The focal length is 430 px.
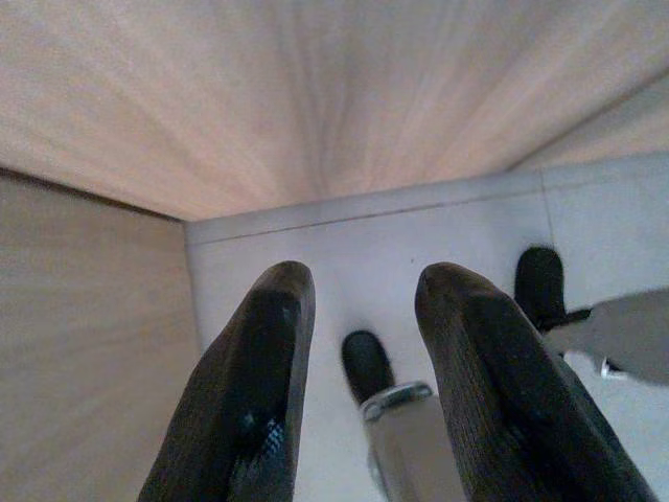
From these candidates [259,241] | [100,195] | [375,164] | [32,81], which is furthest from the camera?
[259,241]

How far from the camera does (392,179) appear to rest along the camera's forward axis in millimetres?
590

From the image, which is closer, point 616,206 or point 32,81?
point 32,81

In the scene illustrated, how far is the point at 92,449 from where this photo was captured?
0.350 metres

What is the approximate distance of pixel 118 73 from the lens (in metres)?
0.205

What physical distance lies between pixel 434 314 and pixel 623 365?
0.394 m

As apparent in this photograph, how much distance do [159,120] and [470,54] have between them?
19.2 centimetres

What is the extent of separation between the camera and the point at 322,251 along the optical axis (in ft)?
2.157

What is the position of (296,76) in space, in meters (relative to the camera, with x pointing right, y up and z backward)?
(-0.022, 0.096, -0.235)

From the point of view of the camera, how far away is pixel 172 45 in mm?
187

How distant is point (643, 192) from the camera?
657 mm

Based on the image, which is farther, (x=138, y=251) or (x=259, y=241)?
(x=259, y=241)

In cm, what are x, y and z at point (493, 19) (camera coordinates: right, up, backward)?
(7.6, 11.1, -20.4)

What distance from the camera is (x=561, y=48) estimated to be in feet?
0.802

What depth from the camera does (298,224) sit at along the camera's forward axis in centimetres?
65.3

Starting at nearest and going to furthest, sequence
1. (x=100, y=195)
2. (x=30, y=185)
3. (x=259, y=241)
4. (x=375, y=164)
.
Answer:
(x=30, y=185)
(x=100, y=195)
(x=375, y=164)
(x=259, y=241)

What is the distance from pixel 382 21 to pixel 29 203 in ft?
0.950

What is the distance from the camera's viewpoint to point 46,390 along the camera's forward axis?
1.017 ft

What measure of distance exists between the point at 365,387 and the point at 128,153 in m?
0.463

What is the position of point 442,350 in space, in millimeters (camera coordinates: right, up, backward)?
(21, -20, -85)

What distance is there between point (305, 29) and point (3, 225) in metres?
0.253

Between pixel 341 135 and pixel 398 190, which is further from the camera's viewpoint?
pixel 398 190

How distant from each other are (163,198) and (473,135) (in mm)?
336
